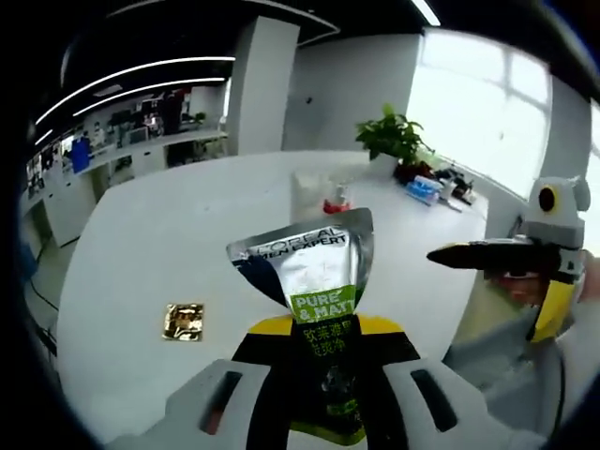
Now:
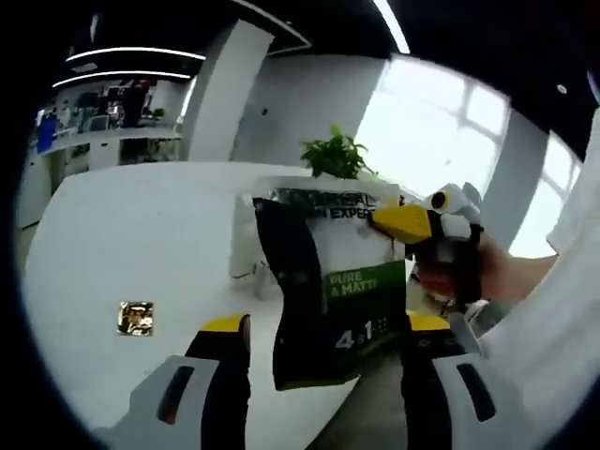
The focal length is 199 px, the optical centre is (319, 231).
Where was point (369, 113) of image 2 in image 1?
[415, 91]
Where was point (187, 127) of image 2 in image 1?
[232, 125]
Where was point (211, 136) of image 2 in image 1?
[258, 130]
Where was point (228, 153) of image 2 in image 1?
[279, 142]
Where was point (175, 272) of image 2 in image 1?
[228, 268]
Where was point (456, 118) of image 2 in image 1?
[501, 89]
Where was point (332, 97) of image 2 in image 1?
[374, 78]
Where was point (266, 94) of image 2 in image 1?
[307, 83]
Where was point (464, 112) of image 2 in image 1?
[507, 81]
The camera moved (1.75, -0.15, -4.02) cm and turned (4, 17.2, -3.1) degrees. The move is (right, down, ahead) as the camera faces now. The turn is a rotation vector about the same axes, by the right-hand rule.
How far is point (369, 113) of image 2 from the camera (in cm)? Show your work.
Same point in image 1: (415, 91)
Lens distortion: too large to triangulate
Depth ~ 210.7 cm
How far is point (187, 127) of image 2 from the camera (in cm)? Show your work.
Same point in image 1: (232, 125)
Lens distortion: too large to triangulate
Depth ~ 198.1 cm
